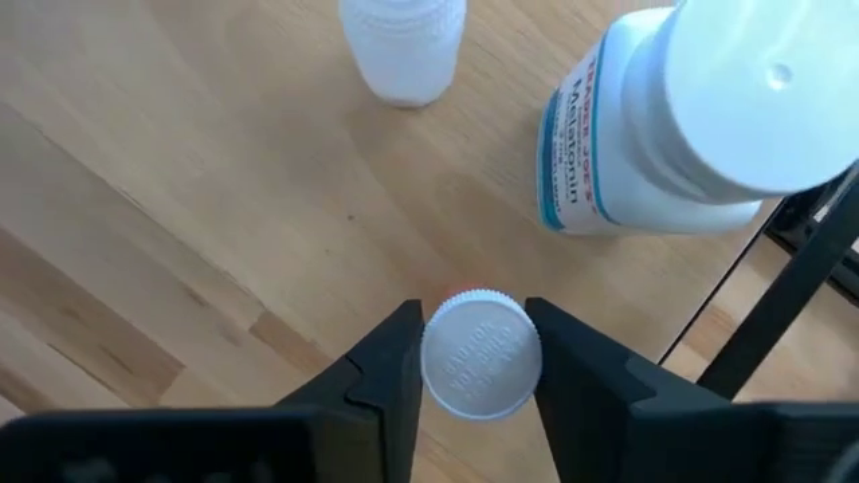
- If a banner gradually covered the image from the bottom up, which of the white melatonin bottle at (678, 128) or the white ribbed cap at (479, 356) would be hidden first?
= the white ribbed cap
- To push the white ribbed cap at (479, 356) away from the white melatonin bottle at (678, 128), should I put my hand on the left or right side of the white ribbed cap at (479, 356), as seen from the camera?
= right
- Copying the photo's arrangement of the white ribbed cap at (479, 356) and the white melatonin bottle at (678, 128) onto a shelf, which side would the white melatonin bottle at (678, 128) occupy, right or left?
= right
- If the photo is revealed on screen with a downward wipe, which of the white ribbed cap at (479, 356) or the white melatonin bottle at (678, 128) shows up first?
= the white melatonin bottle
